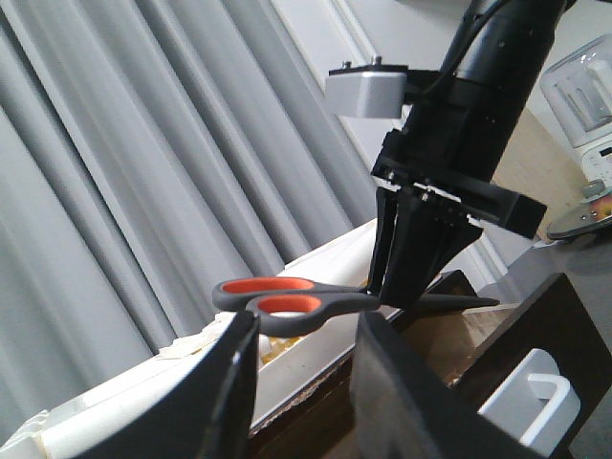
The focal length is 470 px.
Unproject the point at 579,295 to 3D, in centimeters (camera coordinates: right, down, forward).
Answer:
(43.5, 13.5, 75.7)

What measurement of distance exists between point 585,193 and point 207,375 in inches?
45.23

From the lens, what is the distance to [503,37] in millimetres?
264

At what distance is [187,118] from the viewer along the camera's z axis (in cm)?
92.2

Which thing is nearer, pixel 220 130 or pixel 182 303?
pixel 182 303

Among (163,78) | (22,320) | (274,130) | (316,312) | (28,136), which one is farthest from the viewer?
(274,130)

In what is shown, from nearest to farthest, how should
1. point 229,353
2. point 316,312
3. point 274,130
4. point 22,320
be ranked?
point 229,353, point 316,312, point 22,320, point 274,130

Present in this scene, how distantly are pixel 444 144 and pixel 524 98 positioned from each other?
5.2 centimetres

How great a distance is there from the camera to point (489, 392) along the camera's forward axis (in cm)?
26.9

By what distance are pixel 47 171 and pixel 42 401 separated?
368 millimetres

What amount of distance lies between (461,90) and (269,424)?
239 millimetres

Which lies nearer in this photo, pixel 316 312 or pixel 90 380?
pixel 316 312

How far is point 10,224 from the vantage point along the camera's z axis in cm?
77.3

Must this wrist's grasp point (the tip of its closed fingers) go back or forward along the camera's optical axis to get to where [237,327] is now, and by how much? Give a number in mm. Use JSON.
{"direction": "back", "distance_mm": 18}

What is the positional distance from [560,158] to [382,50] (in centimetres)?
54.3

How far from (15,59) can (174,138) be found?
289 millimetres

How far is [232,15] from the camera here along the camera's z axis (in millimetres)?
1085

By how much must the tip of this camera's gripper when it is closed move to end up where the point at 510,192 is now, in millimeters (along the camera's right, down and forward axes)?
(102, -42, 121)

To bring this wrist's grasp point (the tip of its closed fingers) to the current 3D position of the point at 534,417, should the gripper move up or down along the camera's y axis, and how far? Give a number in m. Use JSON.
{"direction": "down", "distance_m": 0.082}

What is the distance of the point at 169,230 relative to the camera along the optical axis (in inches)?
34.57

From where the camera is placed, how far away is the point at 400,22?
122.2cm

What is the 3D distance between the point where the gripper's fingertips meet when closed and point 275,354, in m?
0.232

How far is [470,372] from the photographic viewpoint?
0.267m

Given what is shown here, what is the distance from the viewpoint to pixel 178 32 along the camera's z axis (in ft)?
3.155

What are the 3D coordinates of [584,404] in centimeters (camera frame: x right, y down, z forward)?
(17.3, 12.1, 29.7)

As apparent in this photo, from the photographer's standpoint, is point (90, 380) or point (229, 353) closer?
point (229, 353)

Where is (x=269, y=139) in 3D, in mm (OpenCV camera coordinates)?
(-83, -158, 1043)
